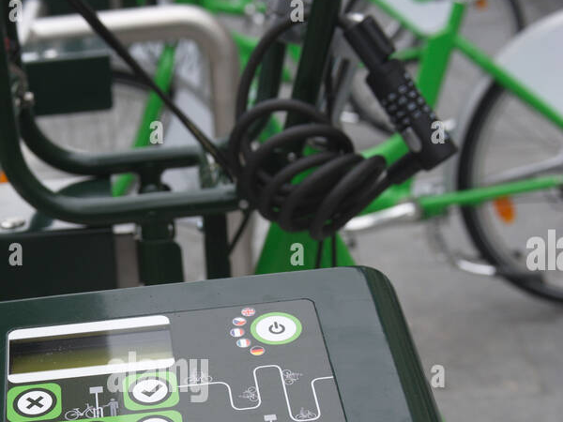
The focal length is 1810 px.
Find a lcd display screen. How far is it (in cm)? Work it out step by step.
Location: (90, 351)
Opposite edges: (9, 360), (171, 341)
Size in the image = sqrt((171 - 9)**2 + (360 - 341)**2) = 163 px
Actual size ~ 9.1 cm
Distance = focal length * actual size / size in the image = 1810 * 9.1 / 163 = 101.0 cm
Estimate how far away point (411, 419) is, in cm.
96.9
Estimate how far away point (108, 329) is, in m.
1.019
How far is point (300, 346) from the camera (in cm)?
99.5
